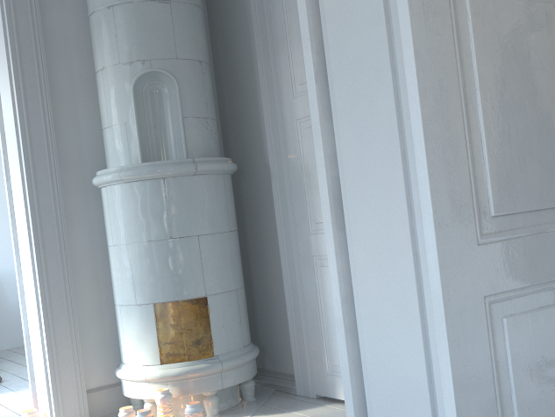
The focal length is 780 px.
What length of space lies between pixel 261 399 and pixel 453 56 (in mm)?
3019

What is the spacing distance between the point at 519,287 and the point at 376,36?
643 mm

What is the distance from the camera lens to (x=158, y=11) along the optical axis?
13.4 feet

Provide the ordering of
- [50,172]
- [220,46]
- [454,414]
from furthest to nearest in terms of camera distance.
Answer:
[220,46], [50,172], [454,414]

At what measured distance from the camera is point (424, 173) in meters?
1.59

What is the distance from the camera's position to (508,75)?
174 centimetres

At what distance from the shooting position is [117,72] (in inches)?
162

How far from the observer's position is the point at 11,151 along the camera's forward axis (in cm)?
433

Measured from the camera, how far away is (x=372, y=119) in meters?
1.74

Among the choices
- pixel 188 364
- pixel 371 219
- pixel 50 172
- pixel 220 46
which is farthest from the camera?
pixel 220 46

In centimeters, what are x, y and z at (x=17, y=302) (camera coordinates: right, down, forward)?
(-261, 95, 806)

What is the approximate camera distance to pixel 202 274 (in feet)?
13.3

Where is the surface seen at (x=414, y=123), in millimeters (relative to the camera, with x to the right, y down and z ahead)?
(285, -177, 1605)

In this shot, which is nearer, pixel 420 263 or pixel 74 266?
pixel 420 263

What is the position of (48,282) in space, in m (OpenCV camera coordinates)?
(-1.20, 0.39, 4.22)

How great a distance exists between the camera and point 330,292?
397 cm

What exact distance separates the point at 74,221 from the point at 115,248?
0.38 meters

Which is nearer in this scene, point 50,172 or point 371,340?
point 371,340

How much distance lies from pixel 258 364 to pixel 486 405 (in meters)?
3.25

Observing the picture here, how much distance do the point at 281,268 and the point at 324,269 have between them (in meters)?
0.51

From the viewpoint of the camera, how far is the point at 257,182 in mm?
4582

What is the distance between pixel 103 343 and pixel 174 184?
1047 mm

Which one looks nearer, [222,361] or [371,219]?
[371,219]
